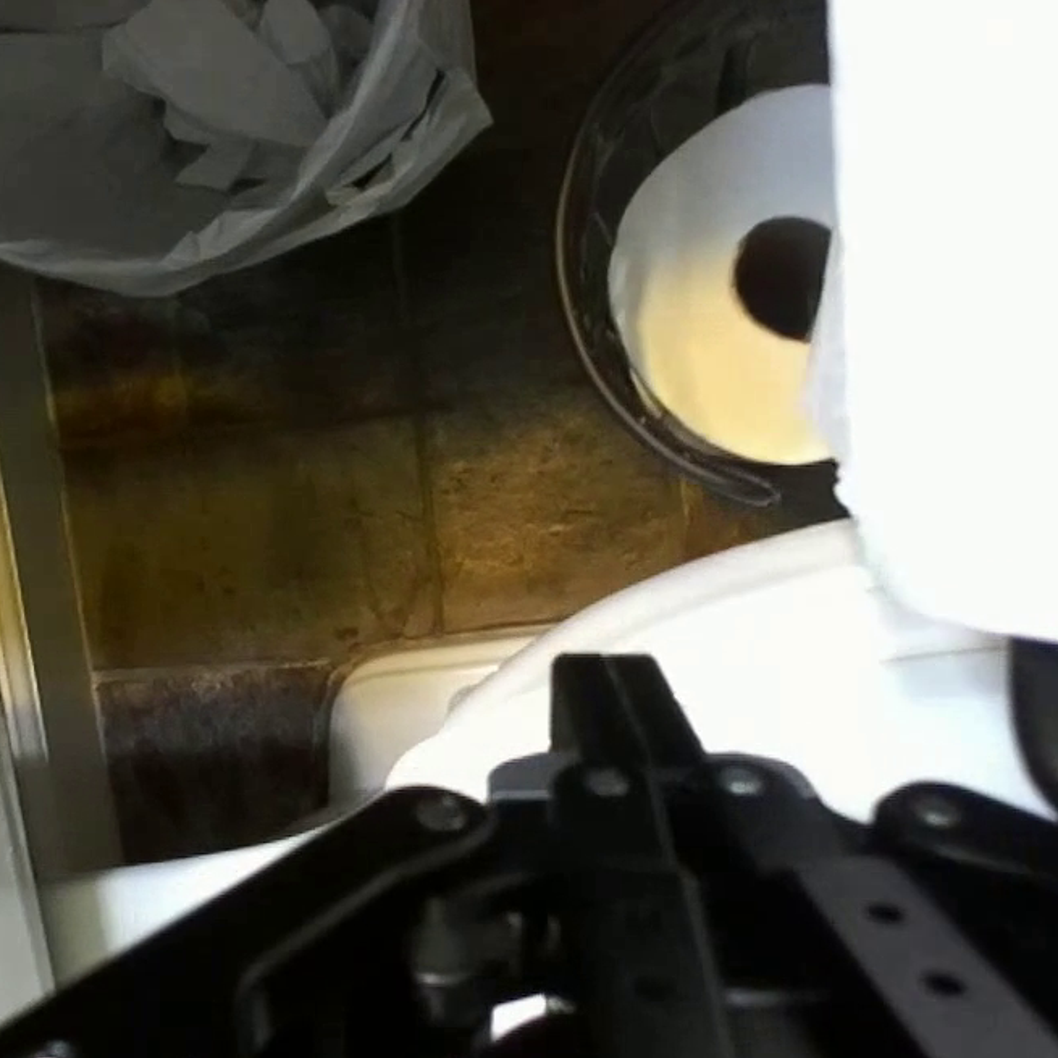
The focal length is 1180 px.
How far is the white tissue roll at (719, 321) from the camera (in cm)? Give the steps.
Actual size: about 12.2 cm
Edge pixels: (717, 446), (724, 115)
Size in pixels = sqrt((724 - 717)^2 + (446 - 115)^2) = 331 px
Depth = focal length * actual size / size in pixels = 1180 * 12.2 / 331 = 43.5 cm
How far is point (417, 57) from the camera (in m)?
0.461
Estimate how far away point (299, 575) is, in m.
0.762
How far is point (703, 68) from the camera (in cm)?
41.4
